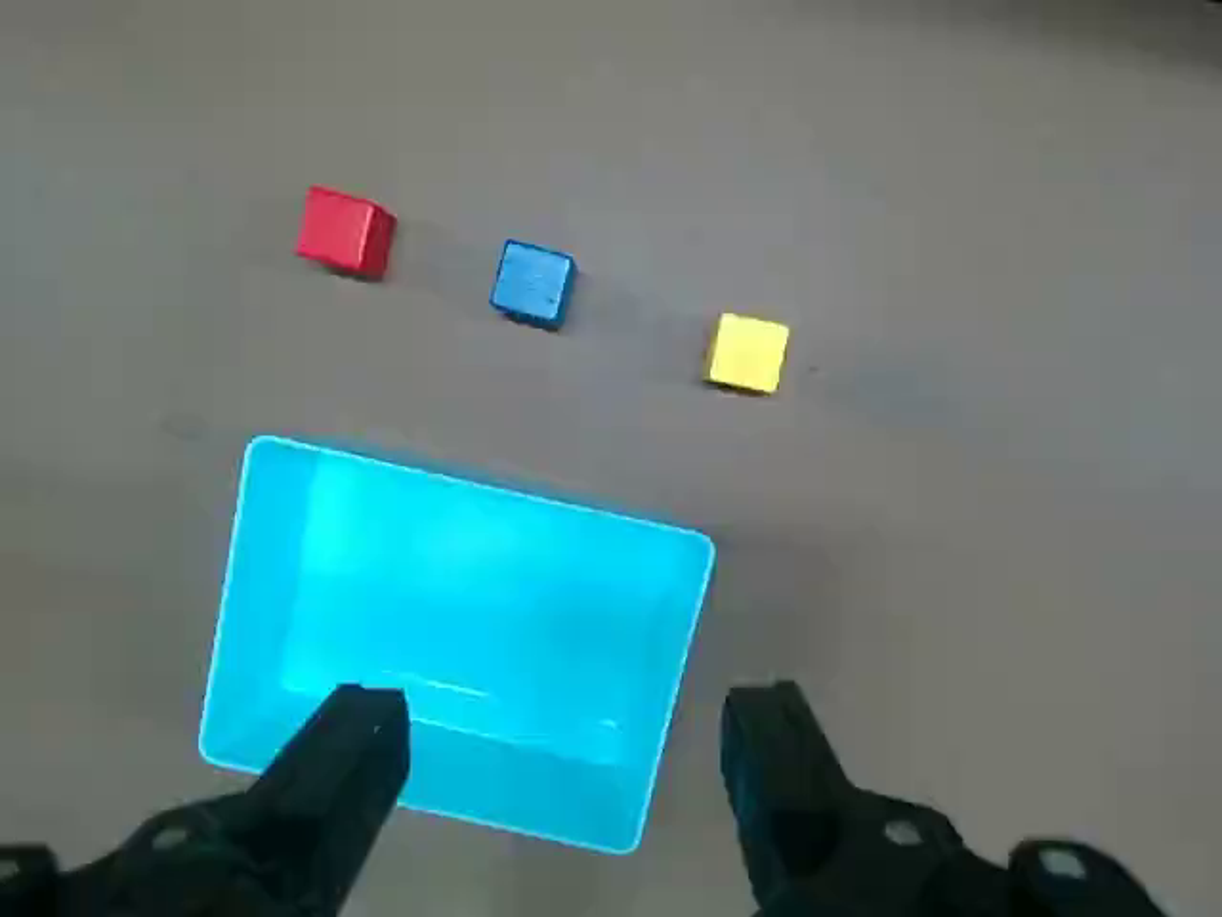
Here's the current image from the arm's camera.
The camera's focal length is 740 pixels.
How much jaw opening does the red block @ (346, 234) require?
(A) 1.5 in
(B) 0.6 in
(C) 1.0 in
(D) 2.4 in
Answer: D
